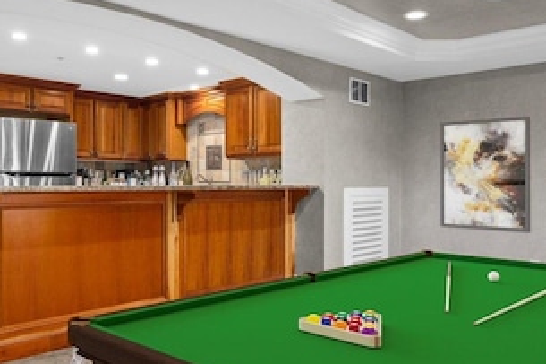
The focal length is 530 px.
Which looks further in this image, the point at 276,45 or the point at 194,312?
the point at 276,45

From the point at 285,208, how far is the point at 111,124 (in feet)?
12.0

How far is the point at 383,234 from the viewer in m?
6.03

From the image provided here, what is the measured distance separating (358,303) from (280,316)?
37 centimetres

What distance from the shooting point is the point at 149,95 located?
7.81 m

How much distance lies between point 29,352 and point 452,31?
4330mm

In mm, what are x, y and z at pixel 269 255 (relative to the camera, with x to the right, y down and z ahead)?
(-46, 711, 5103)

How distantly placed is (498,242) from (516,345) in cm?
454

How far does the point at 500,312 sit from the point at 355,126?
3.91m

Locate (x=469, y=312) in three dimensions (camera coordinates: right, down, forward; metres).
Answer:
(0.70, 0.47, 1.93)

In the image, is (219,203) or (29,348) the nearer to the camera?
(29,348)

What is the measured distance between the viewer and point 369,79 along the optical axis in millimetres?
5872

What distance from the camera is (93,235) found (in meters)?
3.71

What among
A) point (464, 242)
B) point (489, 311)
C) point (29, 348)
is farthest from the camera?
point (464, 242)

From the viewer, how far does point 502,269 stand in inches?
113

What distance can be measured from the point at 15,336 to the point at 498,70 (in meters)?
5.17

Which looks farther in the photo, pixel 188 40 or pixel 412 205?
pixel 412 205

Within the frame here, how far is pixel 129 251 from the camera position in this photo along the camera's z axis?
3940mm

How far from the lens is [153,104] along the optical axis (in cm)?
795

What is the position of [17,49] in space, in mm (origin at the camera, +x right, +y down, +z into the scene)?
(-2513, -1292, 5100)

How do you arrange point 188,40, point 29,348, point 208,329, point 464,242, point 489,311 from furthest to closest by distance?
point 464,242 > point 188,40 > point 29,348 > point 489,311 > point 208,329

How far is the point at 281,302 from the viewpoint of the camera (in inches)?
79.3

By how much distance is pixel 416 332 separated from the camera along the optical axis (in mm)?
1659
